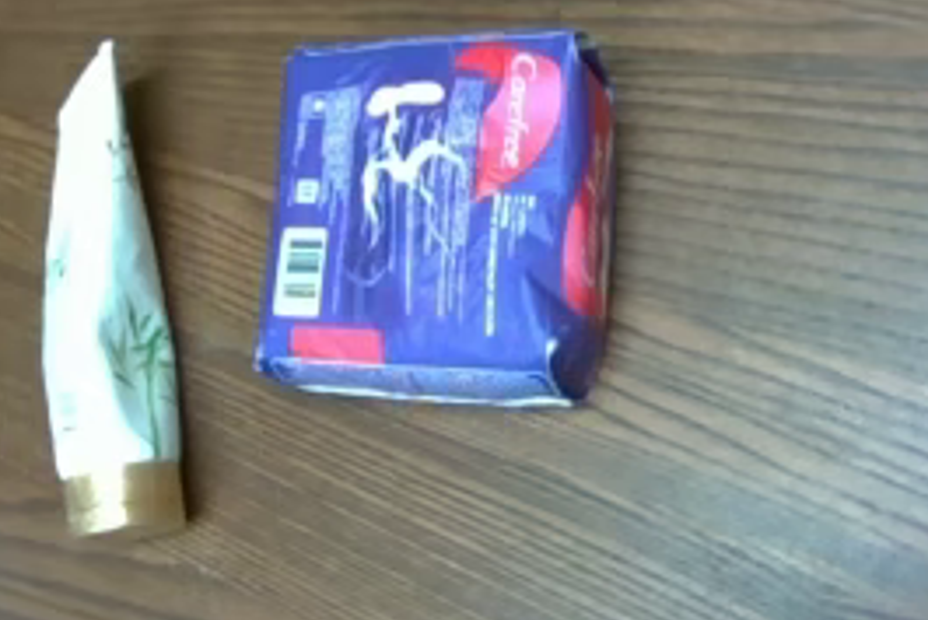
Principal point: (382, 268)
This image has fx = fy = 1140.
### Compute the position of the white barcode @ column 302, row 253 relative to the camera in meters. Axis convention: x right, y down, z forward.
(-0.029, -0.005, 0.422)

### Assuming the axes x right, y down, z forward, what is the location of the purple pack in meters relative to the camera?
(0.019, 0.010, 0.392)

